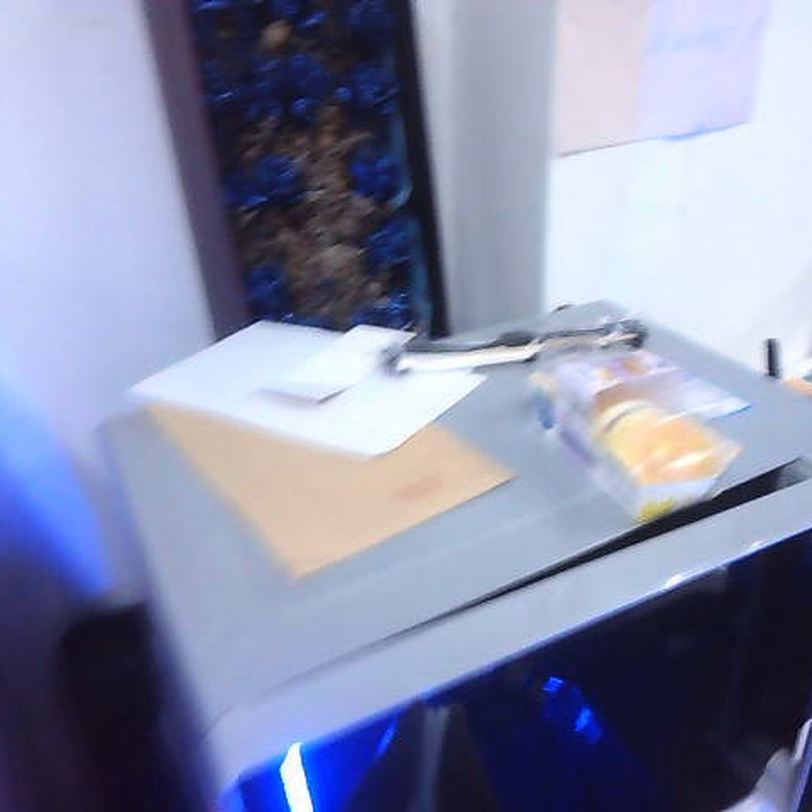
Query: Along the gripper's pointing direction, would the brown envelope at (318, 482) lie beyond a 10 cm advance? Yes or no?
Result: Yes.
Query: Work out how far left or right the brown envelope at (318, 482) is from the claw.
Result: Left: 10.7 cm.
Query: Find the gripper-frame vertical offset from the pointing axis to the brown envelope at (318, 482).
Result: Down: 18.0 cm.
